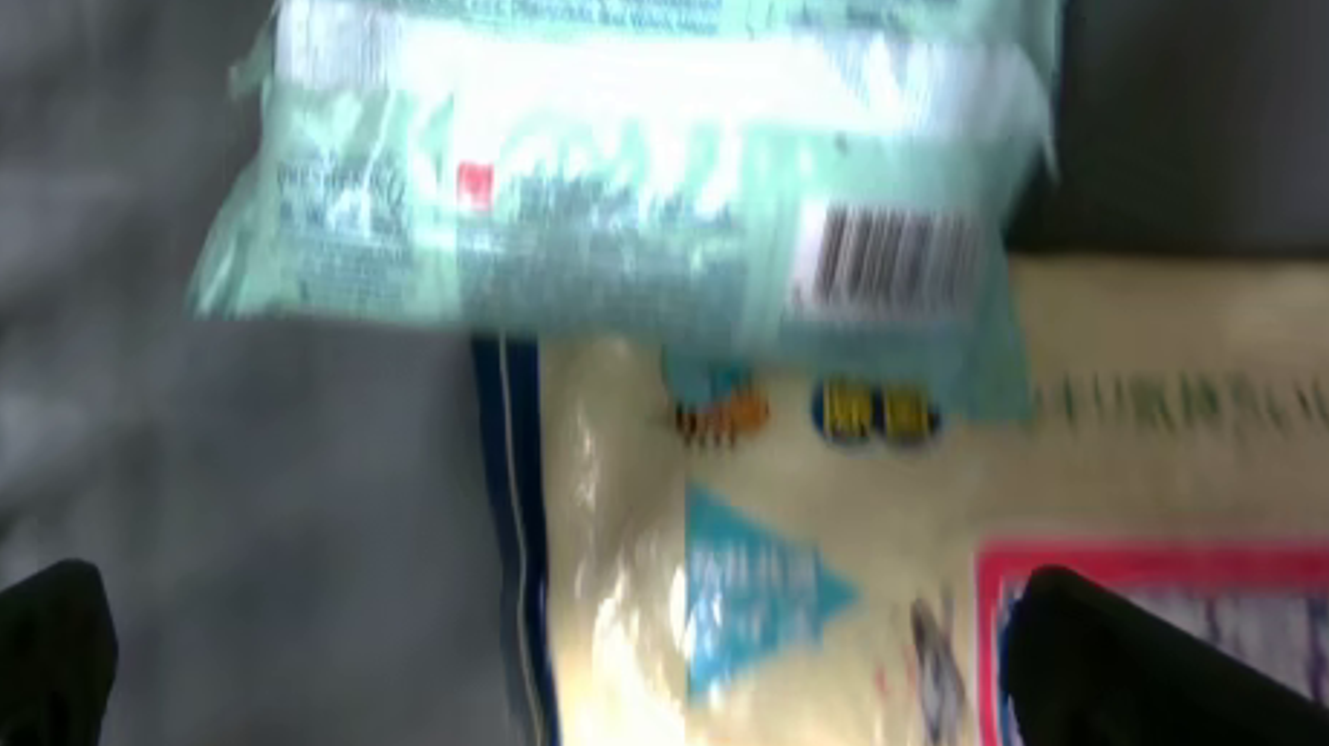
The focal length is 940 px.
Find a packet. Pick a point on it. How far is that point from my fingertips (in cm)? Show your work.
Where the fingertips would meet: pixel (543, 620), depth ≈ 9.5 cm
Packet: pixel (657, 65), depth ≈ 12.3 cm
Ahead = object depth − fingertip depth = 12.3 − 9.5 = 2.8 cm
Right of the fingertips ≈ 1.5 cm
Down from the fingertips ≈ -6.3 cm
Total distance = √(ahead² + right² + down²) = √(2.8² + 1.5² + (-6.3)²) = 7.1 cm
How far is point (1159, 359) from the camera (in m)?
0.140
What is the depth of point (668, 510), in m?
0.148
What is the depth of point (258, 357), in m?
0.162
